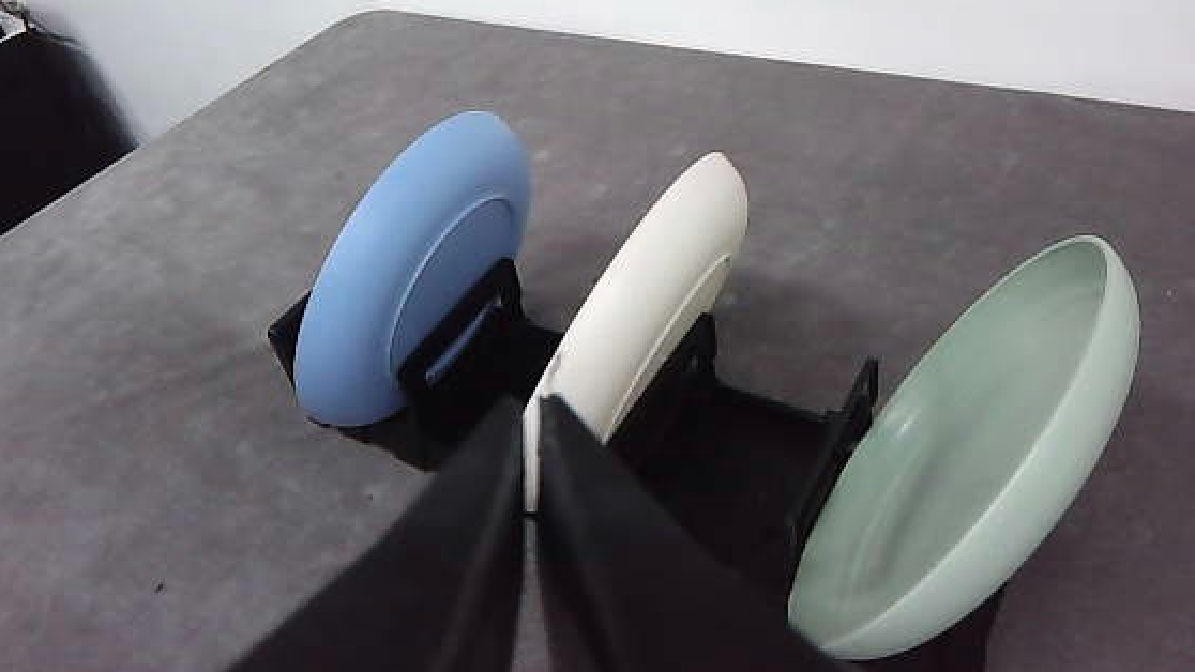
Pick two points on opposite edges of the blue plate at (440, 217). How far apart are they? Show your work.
Physical size ~ 18.4 cm
Edges: (304, 408), (508, 131)
Size in pixels = sqrt((508 - 304)**2 + (408 - 131)**2) = 344 px
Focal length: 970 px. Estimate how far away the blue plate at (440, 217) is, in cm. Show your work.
Distance from the camera = focal length * physical size / size in pixels = 970 * 18.4 / 344 = 51.9 cm
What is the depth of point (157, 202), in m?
0.890
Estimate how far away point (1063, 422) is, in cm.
30.0
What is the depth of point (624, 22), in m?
0.939
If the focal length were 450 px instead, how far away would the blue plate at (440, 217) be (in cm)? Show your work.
Distance from the camera = focal length * physical size / size in pixels = 450 * 18.4 / 344 = 24.1 cm
